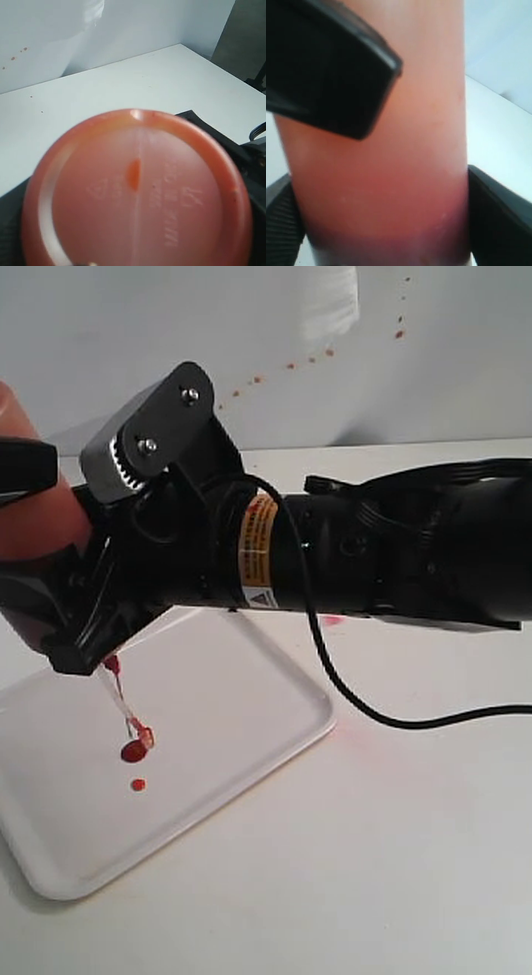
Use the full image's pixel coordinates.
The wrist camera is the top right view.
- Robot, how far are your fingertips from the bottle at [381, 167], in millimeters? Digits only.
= 47
